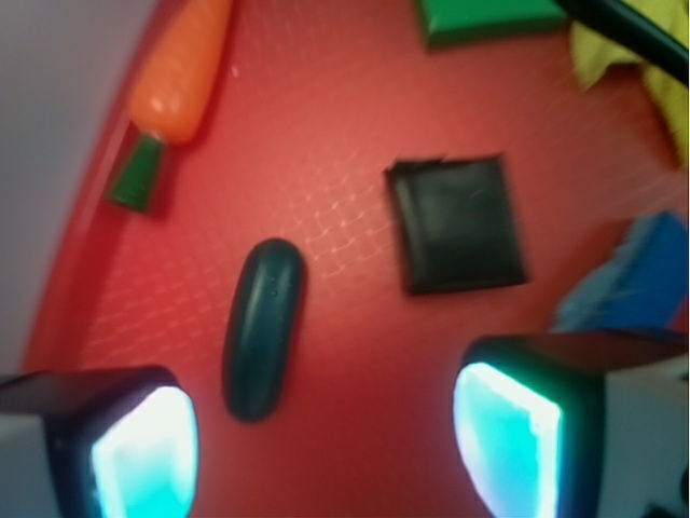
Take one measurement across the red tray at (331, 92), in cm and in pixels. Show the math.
Actual span ≈ 20.6 cm
Edge pixels: (200, 451), (476, 44)
Apparent span = √((476 − 200)² + (451 − 44)²) = 492 px
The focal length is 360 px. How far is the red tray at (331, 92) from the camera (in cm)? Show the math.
Depth = focal length × actual span / apparent span = 360 × 20.6 / 492 = 15.1 cm
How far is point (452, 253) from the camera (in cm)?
11.9
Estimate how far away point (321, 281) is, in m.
0.144
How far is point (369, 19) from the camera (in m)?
0.147
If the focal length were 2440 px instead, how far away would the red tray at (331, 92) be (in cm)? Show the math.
Depth = focal length × actual span / apparent span = 2440 × 20.6 / 492 = 102.2 cm
